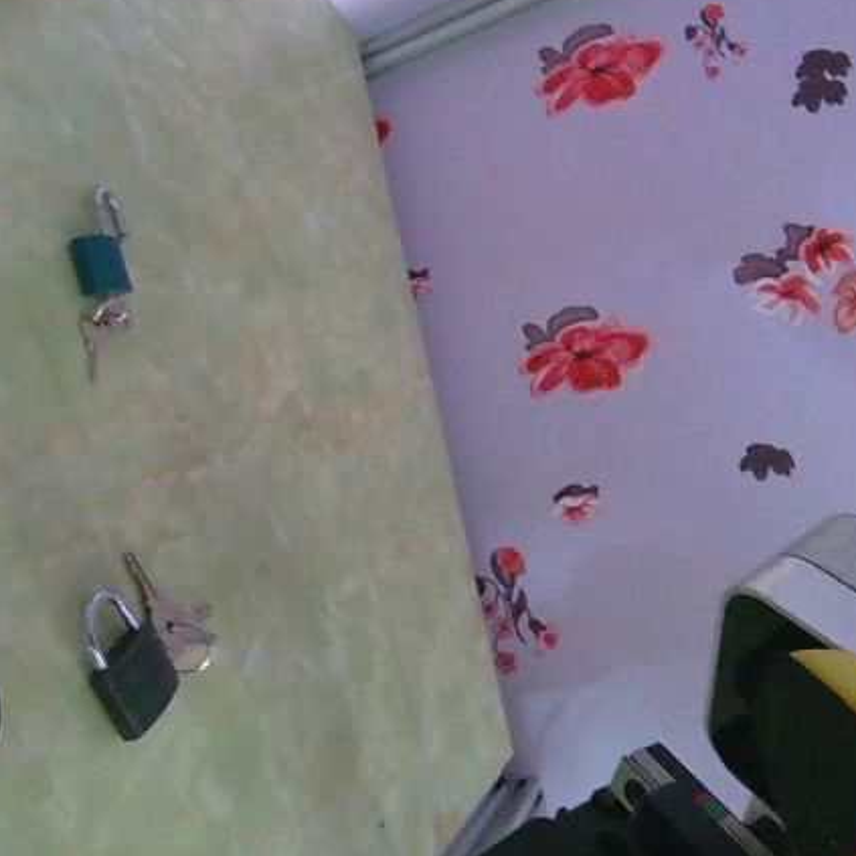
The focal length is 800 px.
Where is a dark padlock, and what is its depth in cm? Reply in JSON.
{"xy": [136, 682], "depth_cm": 28.5}
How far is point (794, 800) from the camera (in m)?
0.09
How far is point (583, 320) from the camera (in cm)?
74.9
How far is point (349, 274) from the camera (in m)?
0.62
